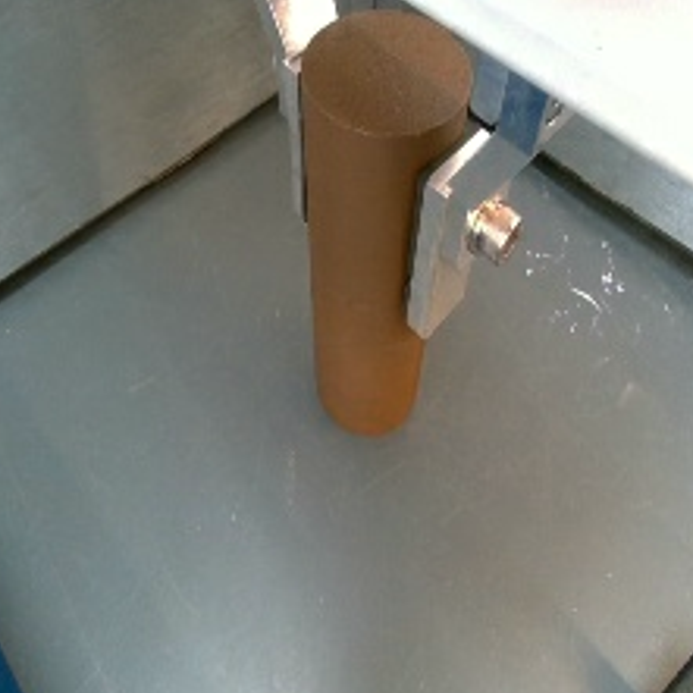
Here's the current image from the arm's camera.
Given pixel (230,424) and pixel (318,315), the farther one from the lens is pixel (230,424).
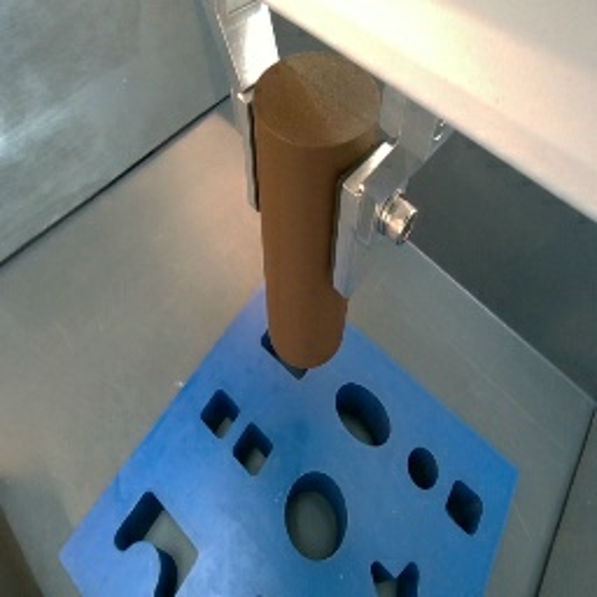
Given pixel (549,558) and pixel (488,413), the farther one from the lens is pixel (488,413).
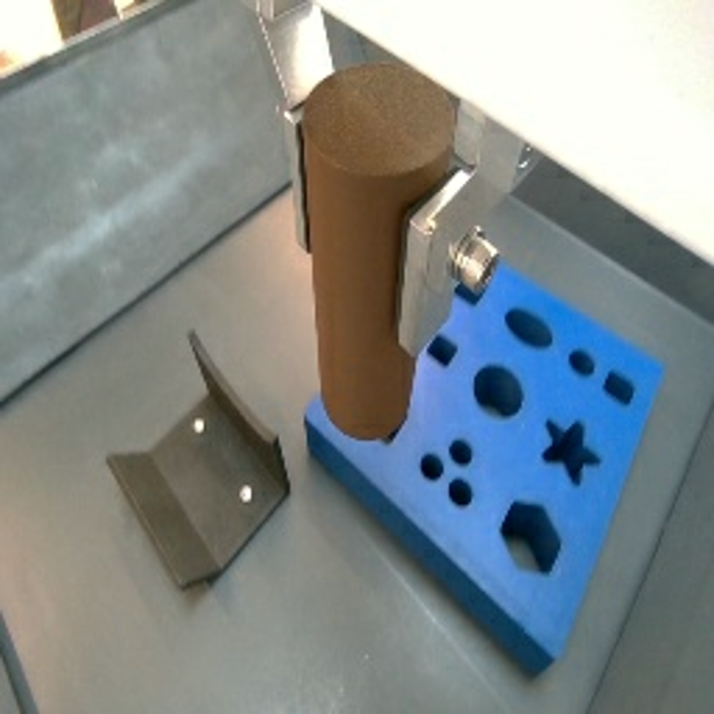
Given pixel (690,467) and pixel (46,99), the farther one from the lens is pixel (46,99).
